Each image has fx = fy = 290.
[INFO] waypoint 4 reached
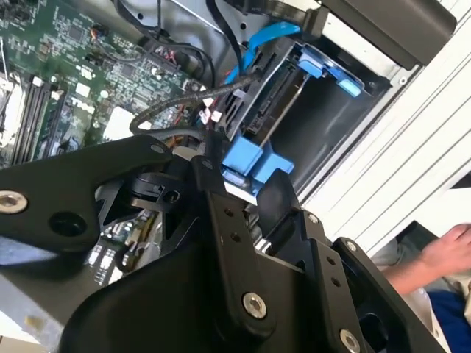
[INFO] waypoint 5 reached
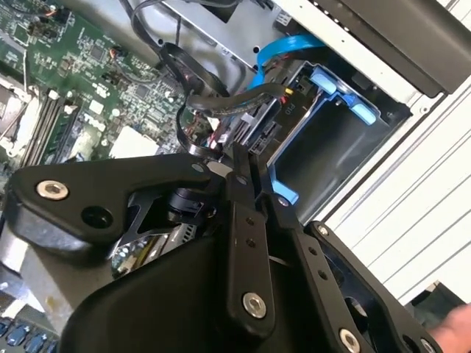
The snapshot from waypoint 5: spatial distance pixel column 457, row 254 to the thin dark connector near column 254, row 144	0.38 meters
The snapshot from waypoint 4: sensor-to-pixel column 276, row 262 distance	0.09 meters
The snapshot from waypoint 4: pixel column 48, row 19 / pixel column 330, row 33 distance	0.29 meters
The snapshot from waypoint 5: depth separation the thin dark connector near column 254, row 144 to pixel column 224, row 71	0.12 meters
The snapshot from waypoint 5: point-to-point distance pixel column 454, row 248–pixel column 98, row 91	0.50 meters
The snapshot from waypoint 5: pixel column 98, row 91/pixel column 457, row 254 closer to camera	pixel column 98, row 91
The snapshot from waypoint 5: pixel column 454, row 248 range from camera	0.40 meters
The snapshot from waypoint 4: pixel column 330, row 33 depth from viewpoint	0.16 meters
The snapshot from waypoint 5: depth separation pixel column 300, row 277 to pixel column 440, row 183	0.27 meters
